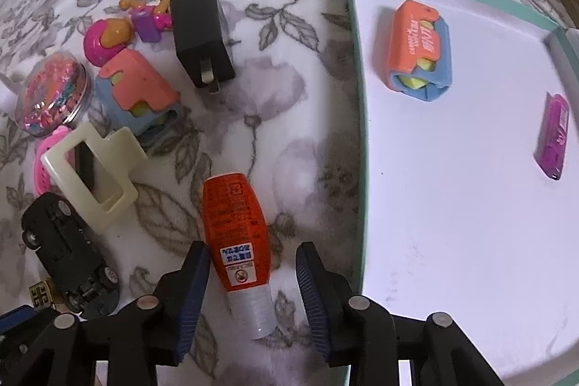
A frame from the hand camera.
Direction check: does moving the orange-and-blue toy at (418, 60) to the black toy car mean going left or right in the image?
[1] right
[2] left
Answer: [2] left
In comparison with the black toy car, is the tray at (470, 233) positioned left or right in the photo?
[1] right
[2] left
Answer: [1] right
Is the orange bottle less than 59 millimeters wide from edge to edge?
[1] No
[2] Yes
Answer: [2] Yes
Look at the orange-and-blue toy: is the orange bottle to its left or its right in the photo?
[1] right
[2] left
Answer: [2] left
